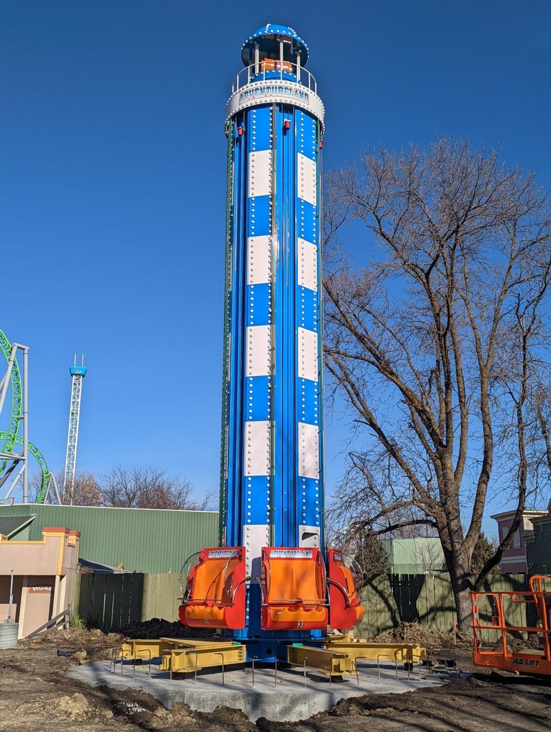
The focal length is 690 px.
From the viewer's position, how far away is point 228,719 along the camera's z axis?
10.4 meters

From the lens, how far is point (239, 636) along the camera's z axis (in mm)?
14234

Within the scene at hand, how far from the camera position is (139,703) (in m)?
10.9

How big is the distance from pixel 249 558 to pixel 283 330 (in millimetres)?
5098

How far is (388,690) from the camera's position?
11516 mm

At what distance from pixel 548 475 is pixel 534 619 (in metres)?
5.51

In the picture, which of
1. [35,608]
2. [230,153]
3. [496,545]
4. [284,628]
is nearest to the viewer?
[284,628]

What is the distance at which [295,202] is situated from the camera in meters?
16.9

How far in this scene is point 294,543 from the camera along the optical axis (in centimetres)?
1474

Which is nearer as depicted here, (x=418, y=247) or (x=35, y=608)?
(x=418, y=247)

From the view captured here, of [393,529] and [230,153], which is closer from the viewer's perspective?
[230,153]

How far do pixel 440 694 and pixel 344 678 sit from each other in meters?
1.89

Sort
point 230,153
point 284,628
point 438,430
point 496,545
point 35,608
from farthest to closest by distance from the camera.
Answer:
point 496,545, point 35,608, point 438,430, point 230,153, point 284,628

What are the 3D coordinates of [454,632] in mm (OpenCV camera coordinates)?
(5133, 7638, 19828)

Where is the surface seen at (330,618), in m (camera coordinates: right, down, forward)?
(1.12, 5.10, 14.03)

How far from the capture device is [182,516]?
44.1m

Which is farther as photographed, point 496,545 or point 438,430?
point 496,545

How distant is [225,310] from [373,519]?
8363 mm

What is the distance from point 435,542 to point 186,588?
58.0 metres

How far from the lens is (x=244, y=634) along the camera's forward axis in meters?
14.2

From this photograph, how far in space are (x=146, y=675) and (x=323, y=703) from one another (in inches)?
145

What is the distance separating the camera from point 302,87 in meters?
17.7

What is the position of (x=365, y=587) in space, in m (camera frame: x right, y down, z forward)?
(2.93, 7.16, 22.45)
